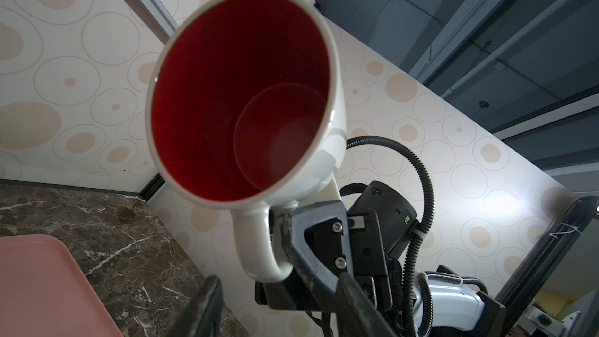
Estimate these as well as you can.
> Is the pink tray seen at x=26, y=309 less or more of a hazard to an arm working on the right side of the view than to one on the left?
Less
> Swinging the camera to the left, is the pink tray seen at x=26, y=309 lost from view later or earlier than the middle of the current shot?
Later
